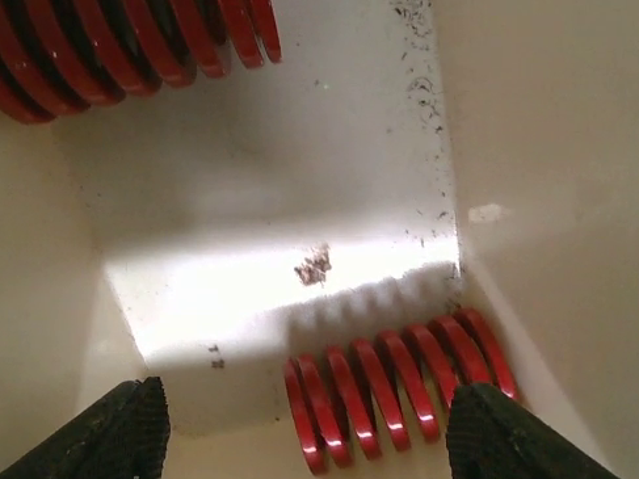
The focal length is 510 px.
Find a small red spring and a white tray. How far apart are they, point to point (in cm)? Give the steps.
Small red spring: at (394, 390), depth ≈ 12.3 cm
White tray: at (566, 108), depth ≈ 7.9 cm
Difference across the image ≈ 6.1 cm
Depth difference = 12.3 − 7.9 = 4.4 cm
Total distance = √(difference across the image² + depth difference²) = √(6.1² + 4.4²) = 7.5 cm
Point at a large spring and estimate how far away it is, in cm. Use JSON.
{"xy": [112, 9], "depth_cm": 10.1}
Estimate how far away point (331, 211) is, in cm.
13.3
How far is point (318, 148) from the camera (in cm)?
12.7
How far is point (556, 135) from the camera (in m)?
0.08
